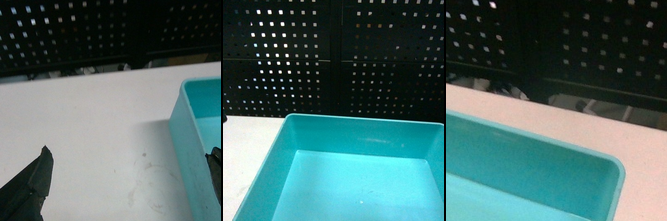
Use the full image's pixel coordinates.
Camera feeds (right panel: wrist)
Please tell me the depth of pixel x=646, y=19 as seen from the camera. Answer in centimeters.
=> 57.1
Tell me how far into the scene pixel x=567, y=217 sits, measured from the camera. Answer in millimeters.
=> 316
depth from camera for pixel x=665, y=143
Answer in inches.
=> 18.1
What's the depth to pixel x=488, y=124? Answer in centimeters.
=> 26.1
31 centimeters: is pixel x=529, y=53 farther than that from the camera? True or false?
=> True.
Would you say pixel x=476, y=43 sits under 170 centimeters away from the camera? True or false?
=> True.
